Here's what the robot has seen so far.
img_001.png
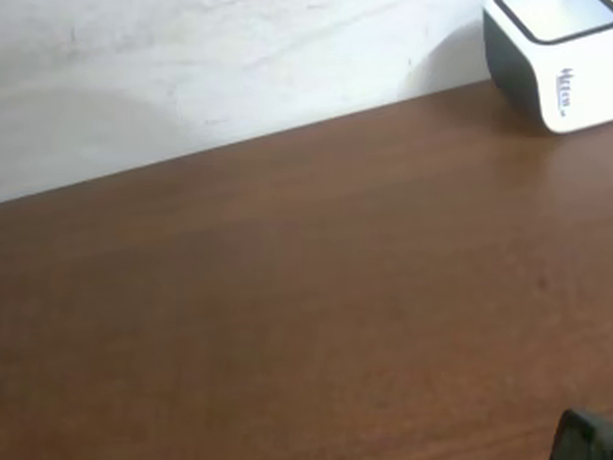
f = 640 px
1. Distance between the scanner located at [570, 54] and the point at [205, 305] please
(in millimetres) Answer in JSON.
{"answer_mm": 321}
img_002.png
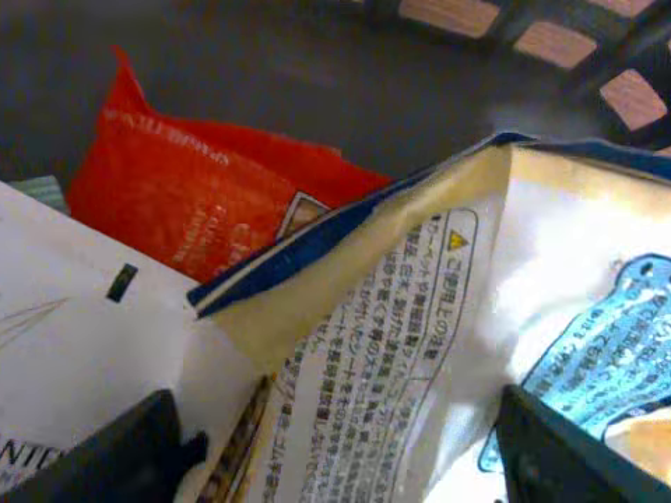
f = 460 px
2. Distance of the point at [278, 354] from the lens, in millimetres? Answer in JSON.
{"answer_mm": 93}
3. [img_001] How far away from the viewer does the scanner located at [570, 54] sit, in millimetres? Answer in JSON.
{"answer_mm": 484}
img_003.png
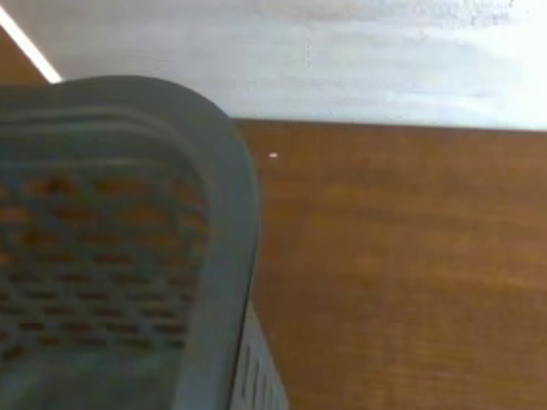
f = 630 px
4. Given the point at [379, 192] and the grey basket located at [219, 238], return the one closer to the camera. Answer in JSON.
{"answer": "grey basket located at [219, 238]"}
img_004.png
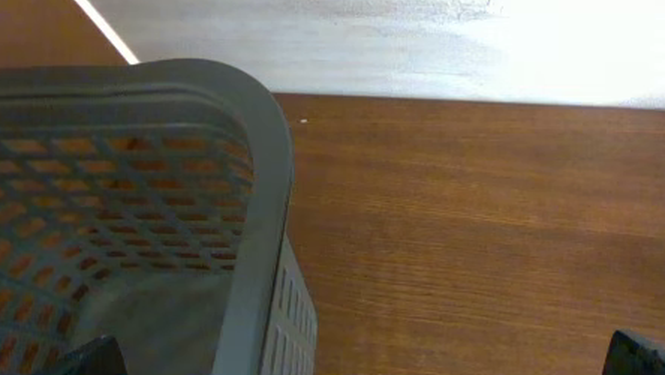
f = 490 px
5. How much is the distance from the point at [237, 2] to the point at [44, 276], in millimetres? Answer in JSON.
{"answer_mm": 319}
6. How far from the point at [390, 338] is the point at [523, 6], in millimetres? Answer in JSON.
{"answer_mm": 326}
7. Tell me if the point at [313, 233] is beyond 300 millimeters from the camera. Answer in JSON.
{"answer": true}
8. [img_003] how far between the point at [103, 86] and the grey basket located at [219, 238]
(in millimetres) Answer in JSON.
{"answer_mm": 99}
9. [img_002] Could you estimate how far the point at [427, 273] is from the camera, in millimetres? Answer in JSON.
{"answer_mm": 87}
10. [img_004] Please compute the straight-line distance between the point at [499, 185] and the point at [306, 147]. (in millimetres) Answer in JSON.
{"answer_mm": 220}
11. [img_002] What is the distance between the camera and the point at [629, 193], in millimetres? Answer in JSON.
{"answer_mm": 88}
